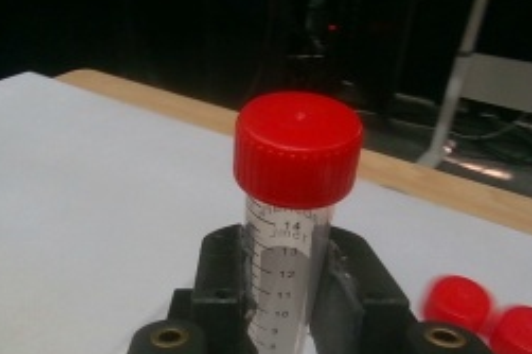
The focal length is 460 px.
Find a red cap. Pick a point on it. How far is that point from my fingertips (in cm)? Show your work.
Where the fingertips would meet: at (270, 276), depth ≈ 11.2 cm
Red cap: at (299, 130), depth ≈ 6.4 cm
Ahead = object depth - fingertip depth = 6.4 - 11.2 = -4.8 cm
Right of the fingertips ≈ 0.0 cm
Down from the fingertips ≈ -2.4 cm
Total distance = √(ahead² + right² + down²) = √((-4.8)² + 0.0² + (-2.4)²) = 5.4 cm
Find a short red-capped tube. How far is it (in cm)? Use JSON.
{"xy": [458, 299], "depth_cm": 14.7}
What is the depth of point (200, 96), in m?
1.698
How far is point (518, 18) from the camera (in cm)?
155.4
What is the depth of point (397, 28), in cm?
154.4
